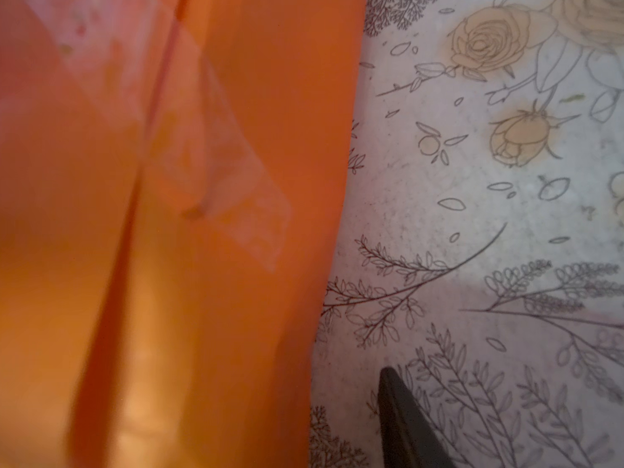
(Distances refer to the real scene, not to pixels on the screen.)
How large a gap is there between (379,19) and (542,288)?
122 mm

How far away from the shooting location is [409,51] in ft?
0.380

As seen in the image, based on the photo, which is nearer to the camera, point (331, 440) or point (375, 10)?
point (331, 440)

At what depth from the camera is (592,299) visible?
7.8cm

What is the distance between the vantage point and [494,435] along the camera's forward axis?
0.084 meters

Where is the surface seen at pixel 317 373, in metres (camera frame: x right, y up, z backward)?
(0.003, -0.050, -0.111)

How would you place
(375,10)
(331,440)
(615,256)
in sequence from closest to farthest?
(615,256) < (331,440) < (375,10)

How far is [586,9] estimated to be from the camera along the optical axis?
0.296 ft

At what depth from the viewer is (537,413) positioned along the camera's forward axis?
0.080 m

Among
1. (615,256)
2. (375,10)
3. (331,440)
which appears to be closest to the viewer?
(615,256)

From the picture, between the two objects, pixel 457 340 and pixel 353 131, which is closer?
pixel 457 340

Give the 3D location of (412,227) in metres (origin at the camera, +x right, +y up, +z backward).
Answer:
(0.038, 0.002, -0.104)

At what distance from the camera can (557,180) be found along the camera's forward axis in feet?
0.284

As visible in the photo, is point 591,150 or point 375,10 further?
point 375,10

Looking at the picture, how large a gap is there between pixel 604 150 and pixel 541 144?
17 mm

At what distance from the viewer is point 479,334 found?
0.089 metres

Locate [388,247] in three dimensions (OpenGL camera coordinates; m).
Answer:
(0.030, -0.005, -0.107)

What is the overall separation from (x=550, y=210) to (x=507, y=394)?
0.056m

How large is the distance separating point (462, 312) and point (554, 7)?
0.109 m

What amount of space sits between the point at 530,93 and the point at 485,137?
2.1 cm

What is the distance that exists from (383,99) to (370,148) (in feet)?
0.070

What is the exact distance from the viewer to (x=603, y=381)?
75mm

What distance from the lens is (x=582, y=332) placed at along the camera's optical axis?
78mm
